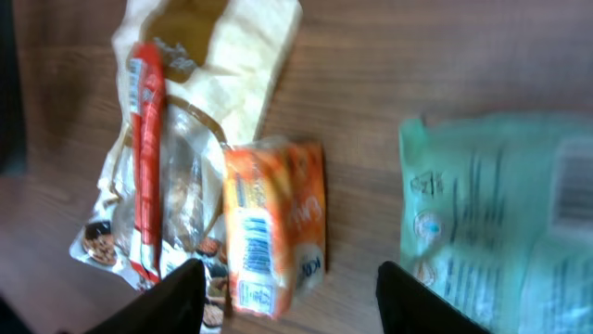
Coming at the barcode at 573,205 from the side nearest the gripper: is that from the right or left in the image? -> left
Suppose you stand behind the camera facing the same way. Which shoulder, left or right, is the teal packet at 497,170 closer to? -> right
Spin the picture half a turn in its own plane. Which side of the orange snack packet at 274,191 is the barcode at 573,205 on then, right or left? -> left
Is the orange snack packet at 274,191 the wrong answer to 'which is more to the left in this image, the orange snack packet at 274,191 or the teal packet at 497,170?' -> no
